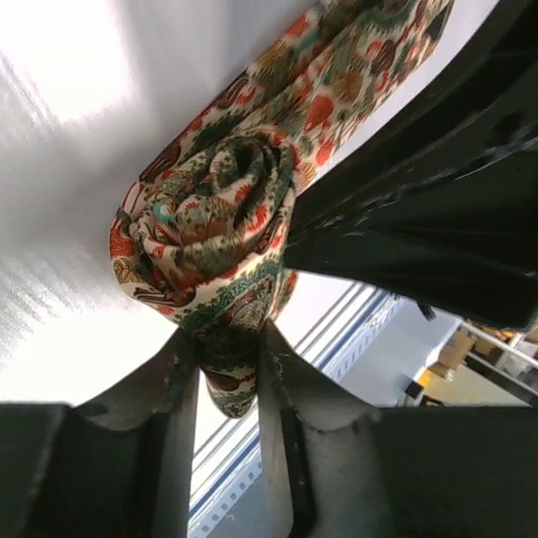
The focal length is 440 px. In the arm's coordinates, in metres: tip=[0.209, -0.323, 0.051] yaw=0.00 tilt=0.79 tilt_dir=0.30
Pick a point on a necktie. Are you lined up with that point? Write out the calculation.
Necktie: pixel (200, 229)
Going straight down, the gripper lands at: (152, 269)
Offset right in the picture ~ -0.009 m, ignoring height (the point only appears right of the landing spot because of the viewpoint)
Offset up in the picture ~ 0.042 m
Picture right, in the arm's axes = (cos(yaw), sin(yaw)) = (cos(0.00), sin(0.00)) = (1.000, 0.000)
Picture up, in the arm's axes = (-sin(yaw), cos(yaw)) = (0.000, 1.000)
Move = offset right * picture right + offset up * picture up = -0.009 * (1.000, 0.000) + 0.042 * (0.000, 1.000) = (-0.009, 0.042) m
Target = tip + move = (0.209, -0.323) + (-0.009, 0.042) = (0.200, -0.281) m
Distance to move = sqrt((-0.009)**2 + 0.042**2) = 0.043 m
Lined up (within 0.02 m)? 0.043 >= 0.02, so no
